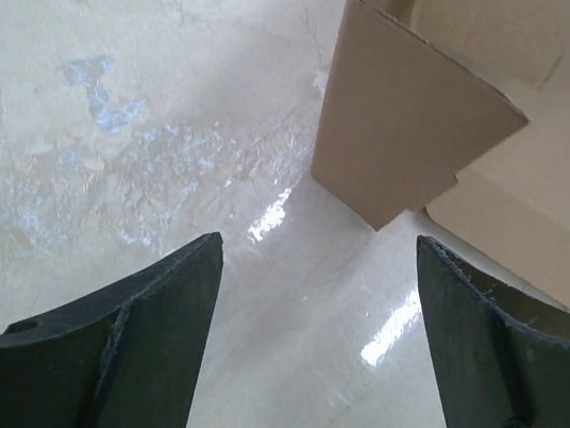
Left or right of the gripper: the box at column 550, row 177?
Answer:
Right
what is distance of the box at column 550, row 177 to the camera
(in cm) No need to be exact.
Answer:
~31 centimetres
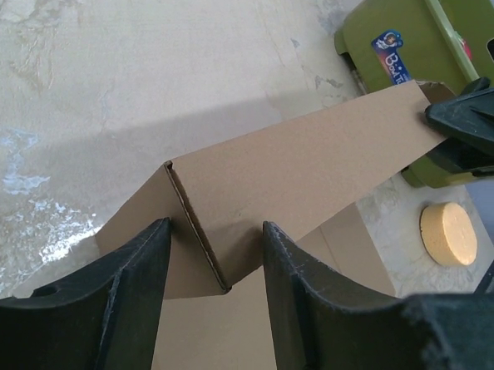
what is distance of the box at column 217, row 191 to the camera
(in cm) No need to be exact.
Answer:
~15 centimetres
